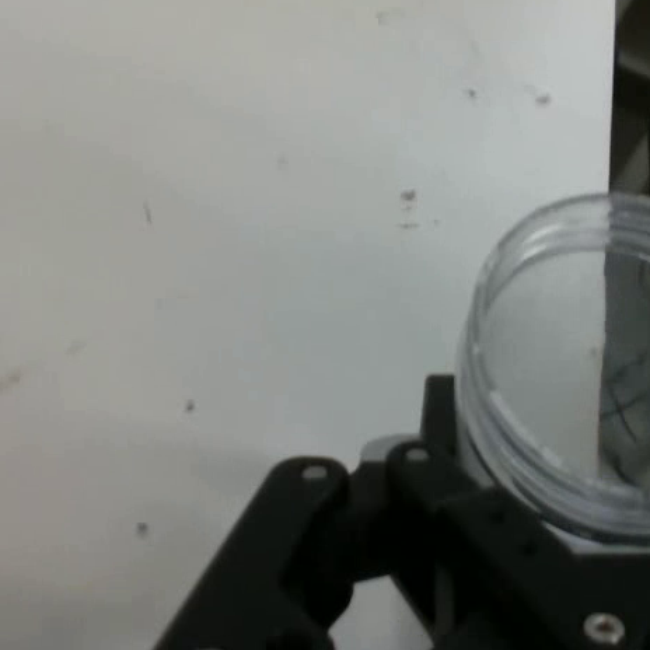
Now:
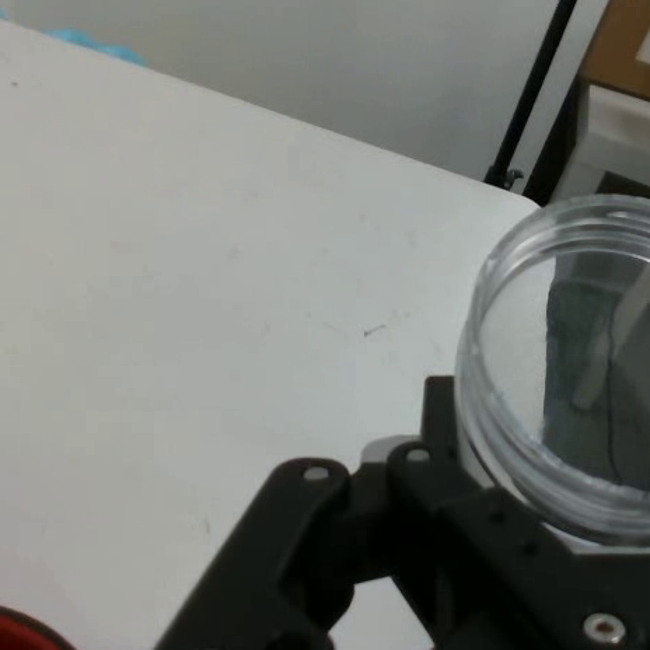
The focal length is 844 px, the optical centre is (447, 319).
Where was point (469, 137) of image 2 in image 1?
out of view
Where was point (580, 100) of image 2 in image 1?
out of view
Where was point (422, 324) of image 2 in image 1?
[453, 14]
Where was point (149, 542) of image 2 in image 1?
[59, 220]
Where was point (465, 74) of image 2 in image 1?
out of view
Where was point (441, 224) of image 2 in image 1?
out of view
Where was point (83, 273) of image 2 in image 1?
out of view
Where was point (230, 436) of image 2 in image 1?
[185, 106]
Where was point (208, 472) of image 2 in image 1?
[151, 145]
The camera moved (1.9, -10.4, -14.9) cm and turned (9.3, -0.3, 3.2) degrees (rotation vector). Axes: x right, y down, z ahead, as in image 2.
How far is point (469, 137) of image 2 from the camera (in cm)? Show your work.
Match in image 1: out of view, so can't triangulate
Estimated depth ≈ 128.3 cm
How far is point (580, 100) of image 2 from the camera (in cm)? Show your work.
Match in image 1: out of view, so can't triangulate
Estimated depth ≈ 134.3 cm
